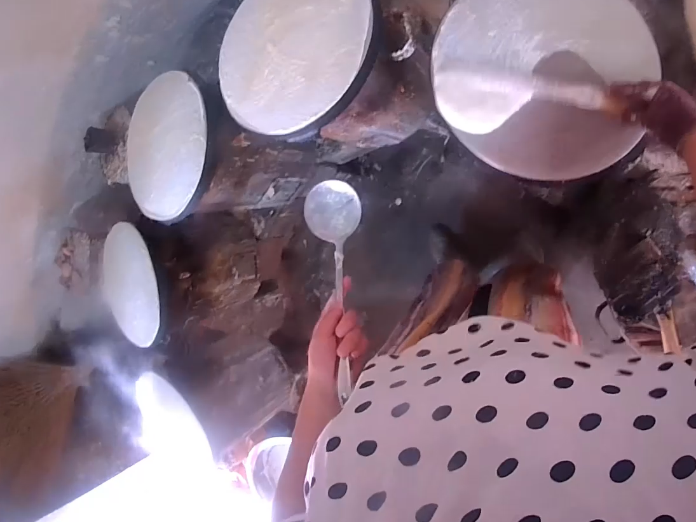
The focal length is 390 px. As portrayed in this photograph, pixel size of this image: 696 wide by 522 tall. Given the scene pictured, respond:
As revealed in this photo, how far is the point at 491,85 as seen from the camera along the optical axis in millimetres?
520

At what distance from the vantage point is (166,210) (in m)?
0.900

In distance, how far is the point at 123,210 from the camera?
4.700 ft

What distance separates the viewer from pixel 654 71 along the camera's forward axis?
39.2cm

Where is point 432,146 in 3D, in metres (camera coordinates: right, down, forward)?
(0.308, -0.424, 1.372)

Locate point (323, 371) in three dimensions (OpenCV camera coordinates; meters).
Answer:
(-0.034, 0.140, 0.483)

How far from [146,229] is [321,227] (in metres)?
0.743

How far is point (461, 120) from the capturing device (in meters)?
0.554

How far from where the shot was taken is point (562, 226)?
1.145 metres

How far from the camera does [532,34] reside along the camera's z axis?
474 millimetres

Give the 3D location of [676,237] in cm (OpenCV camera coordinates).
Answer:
(54.3, -2.7, 47.9)

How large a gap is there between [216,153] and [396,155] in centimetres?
80.6

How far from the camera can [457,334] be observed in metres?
0.438

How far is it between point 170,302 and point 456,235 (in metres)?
0.999

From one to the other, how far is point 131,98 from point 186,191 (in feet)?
2.431

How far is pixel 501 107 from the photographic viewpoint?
519 millimetres
